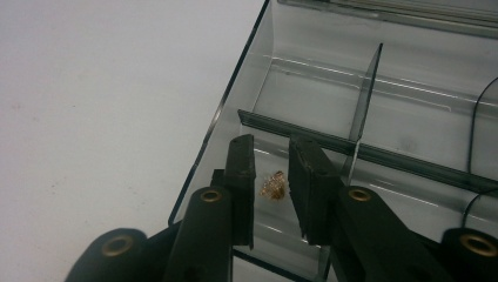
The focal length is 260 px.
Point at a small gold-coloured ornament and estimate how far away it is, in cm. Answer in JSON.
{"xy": [277, 178], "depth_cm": 13.2}
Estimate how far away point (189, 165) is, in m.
0.151
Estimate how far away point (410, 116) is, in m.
0.142
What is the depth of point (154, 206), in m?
0.145
